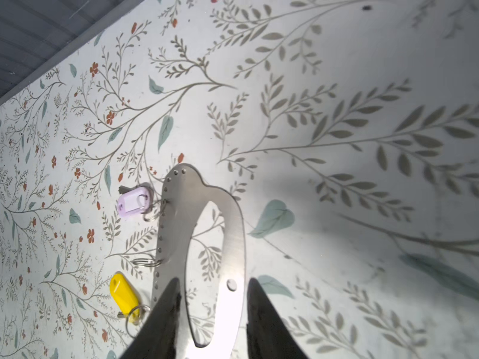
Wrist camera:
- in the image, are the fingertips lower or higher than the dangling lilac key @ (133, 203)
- lower
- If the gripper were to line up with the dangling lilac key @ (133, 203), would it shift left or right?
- left
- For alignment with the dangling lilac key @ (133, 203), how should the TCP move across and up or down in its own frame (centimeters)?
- left by 8.3 cm, then down by 2.4 cm
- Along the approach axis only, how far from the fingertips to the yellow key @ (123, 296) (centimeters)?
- 6.3 cm
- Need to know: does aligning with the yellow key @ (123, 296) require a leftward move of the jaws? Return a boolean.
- true
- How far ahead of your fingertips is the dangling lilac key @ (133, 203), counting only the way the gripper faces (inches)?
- 4.1 in
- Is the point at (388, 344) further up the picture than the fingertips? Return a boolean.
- false
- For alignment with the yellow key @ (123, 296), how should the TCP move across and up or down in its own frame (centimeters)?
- left by 9.0 cm, then down by 9.6 cm
